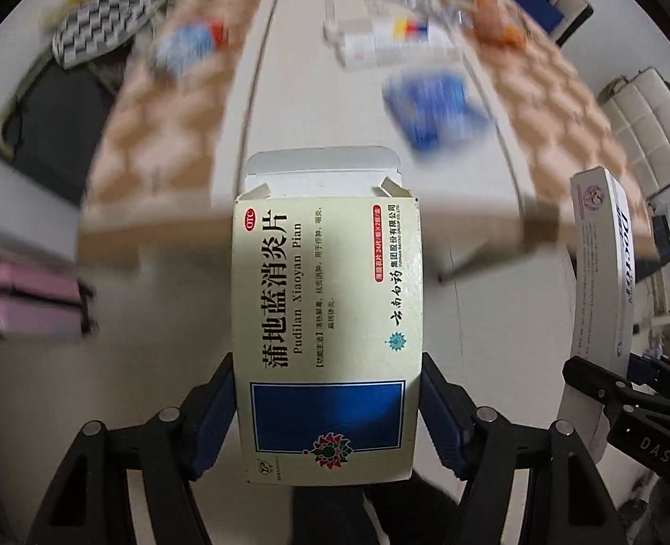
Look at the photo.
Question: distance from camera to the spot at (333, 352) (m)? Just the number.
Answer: 0.101

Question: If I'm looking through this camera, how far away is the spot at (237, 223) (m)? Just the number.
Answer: 0.104

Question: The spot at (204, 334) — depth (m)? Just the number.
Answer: 0.864

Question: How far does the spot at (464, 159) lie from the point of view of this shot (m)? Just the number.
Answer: 0.227

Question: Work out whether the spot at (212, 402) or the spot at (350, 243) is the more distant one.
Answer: spot at (350, 243)

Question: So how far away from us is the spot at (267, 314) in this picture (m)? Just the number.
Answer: 0.101

